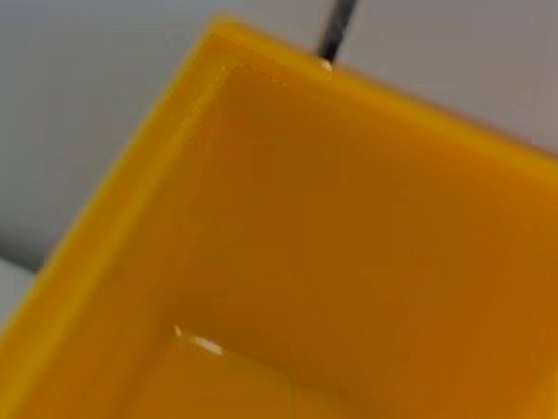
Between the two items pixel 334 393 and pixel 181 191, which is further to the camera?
pixel 334 393

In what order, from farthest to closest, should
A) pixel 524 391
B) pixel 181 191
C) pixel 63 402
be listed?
pixel 524 391
pixel 181 191
pixel 63 402

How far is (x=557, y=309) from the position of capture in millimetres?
325

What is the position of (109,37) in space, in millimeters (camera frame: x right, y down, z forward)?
(-48, -49, 323)

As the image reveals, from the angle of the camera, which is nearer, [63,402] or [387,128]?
[63,402]

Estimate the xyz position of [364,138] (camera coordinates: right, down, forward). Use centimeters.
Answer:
(2.3, -1.9, 30.9)

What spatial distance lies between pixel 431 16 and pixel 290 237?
0.253 feet

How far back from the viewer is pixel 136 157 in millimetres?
269

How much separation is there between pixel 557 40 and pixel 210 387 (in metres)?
0.151

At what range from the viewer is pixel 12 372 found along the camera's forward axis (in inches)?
8.72

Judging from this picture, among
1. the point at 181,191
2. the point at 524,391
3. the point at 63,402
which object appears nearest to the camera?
the point at 63,402

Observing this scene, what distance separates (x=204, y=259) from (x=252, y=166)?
42mm

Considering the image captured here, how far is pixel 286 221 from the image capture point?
0.333 meters

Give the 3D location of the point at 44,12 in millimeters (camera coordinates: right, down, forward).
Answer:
(-66, -56, 322)

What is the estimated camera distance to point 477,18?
29.4cm

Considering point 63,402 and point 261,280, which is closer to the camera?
point 63,402

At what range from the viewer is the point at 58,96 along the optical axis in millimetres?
343

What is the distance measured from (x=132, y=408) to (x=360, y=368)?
0.238 ft

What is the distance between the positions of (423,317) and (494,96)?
7.1cm

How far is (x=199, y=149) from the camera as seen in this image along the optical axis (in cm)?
30.3

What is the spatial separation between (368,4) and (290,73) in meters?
0.026

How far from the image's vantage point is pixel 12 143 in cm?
36.1

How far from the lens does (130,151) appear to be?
0.269 metres
